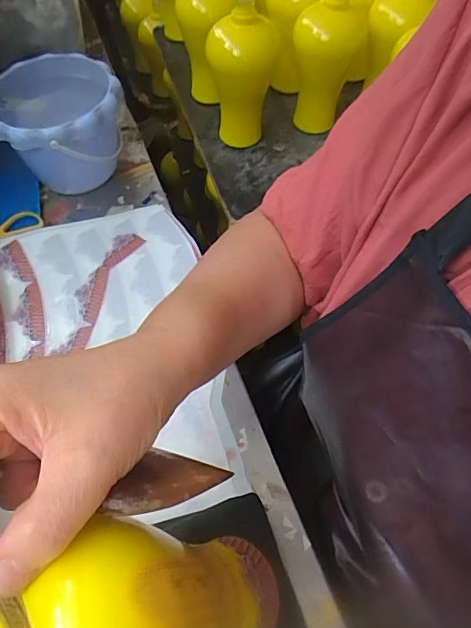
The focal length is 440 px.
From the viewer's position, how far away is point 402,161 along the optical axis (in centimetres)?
24.2

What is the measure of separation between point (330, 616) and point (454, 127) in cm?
34.9

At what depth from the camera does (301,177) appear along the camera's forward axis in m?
0.327

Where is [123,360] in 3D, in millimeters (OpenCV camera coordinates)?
(-50, 21, 197)

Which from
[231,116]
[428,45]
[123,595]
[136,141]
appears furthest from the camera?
[231,116]

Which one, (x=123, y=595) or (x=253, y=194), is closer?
(x=123, y=595)

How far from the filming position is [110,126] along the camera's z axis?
0.515 m

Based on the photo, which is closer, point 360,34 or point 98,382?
point 98,382

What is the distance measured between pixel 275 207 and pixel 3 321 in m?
0.336

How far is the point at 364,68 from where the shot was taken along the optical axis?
72.8 centimetres

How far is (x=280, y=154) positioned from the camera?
0.745 metres

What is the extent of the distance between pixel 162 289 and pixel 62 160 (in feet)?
0.627

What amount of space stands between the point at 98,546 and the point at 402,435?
0.167 m

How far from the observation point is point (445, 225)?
225 mm

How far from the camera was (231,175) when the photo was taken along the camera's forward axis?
0.713m

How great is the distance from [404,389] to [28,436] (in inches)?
7.36

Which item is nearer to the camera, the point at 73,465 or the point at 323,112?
the point at 73,465

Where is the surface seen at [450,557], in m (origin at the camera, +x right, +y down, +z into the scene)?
(0.109, 0.124, 0.226)

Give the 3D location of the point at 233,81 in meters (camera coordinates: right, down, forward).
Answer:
(-0.004, -0.324, 0.636)

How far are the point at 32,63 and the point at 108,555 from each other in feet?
1.961

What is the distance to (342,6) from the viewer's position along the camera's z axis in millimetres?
640

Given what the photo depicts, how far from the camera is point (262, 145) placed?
0.753 metres

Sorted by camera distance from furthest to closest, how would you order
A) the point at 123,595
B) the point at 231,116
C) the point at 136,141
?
the point at 231,116 → the point at 136,141 → the point at 123,595
